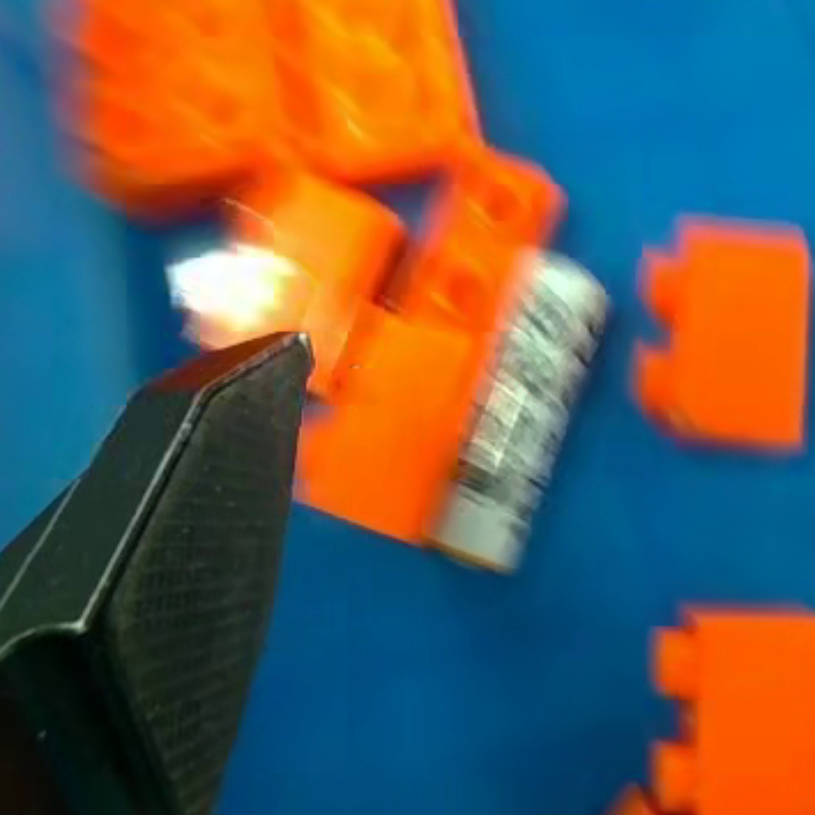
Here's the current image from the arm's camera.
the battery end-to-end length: 46 millimetres.
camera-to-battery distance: 135 millimetres.
